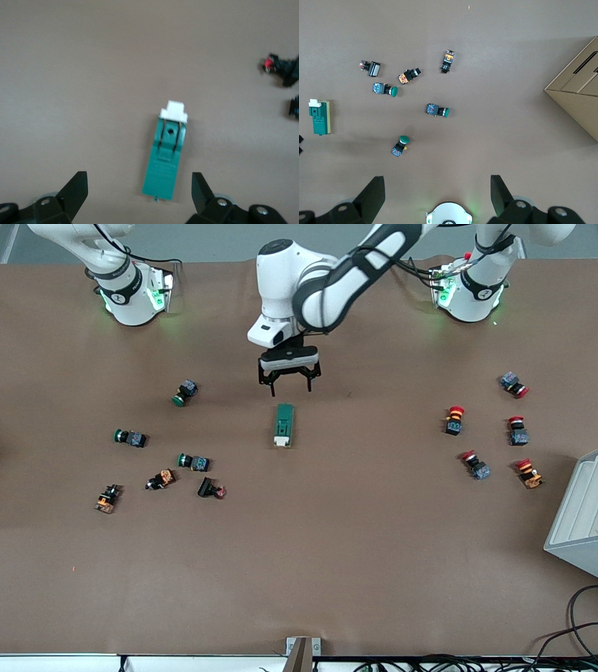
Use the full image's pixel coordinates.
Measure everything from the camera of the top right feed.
Give me the longest visible dimension of the load switch located at x=319, y=119. Report lengths in inches.
Answer: 5.1
